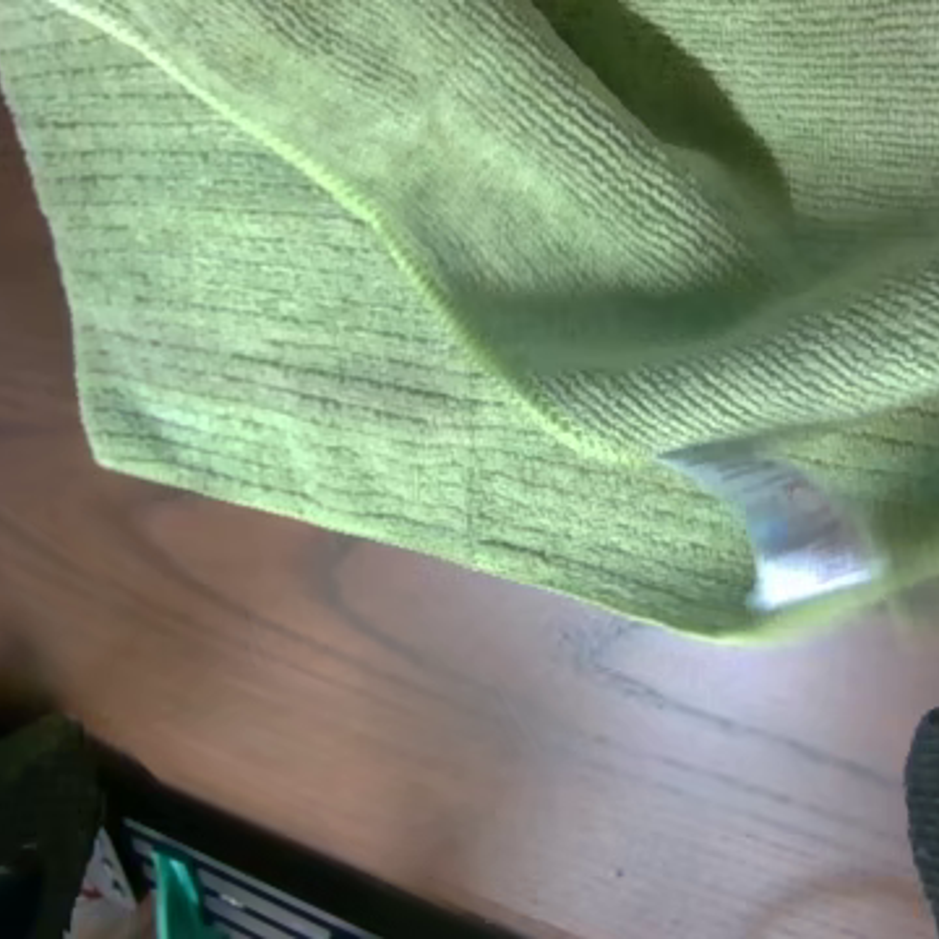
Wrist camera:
**would 20 centimetres of forward travel leave the gripper short of the small white tag**
Nope

**Should the end effector go left or right so it's aligned with the small white tag? Tell me briefly.**
From what I can see, right.

